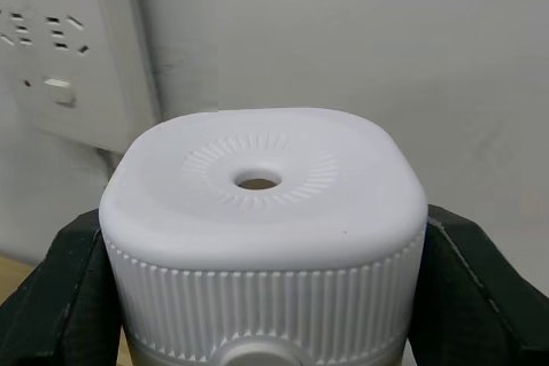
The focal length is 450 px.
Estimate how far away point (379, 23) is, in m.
0.182
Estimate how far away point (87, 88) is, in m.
0.236
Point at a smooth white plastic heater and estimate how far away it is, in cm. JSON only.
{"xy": [265, 230], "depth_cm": 6.4}
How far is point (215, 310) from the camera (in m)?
0.065
